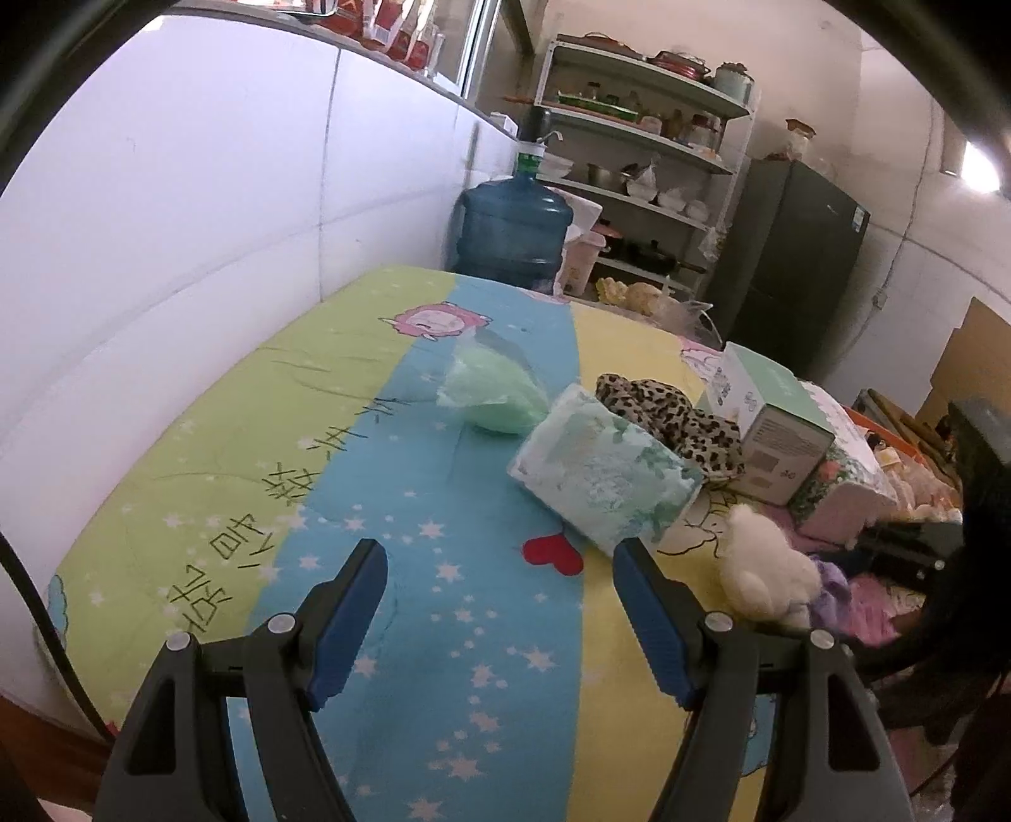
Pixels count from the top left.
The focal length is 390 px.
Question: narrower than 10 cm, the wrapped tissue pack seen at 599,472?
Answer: yes

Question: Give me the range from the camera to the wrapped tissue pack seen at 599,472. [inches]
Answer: roughly 6.3 in

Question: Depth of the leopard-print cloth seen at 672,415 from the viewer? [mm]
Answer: roughly 220 mm

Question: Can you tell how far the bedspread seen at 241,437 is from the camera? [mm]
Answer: roughly 183 mm

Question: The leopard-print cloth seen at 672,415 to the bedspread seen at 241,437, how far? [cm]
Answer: roughly 25.4 cm

